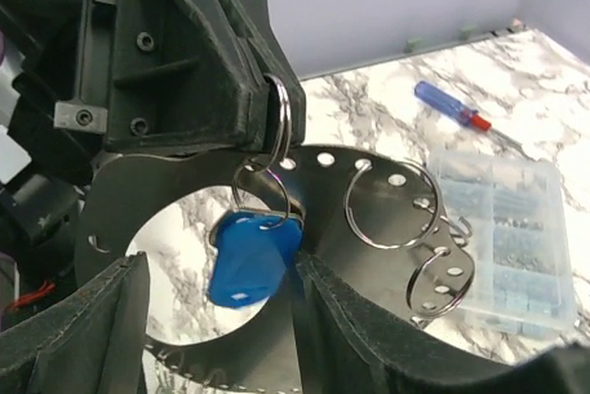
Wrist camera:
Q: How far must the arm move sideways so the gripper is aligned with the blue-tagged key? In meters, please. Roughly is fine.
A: About 0.01 m to the right, I think.
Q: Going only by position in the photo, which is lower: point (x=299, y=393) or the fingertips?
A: In the photo, point (x=299, y=393) appears lower than the fingertips.
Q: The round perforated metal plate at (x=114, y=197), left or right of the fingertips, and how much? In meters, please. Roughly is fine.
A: Roughly 0.04 m to the left for the round perforated metal plate.
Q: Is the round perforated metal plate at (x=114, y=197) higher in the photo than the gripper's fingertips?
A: Yes.
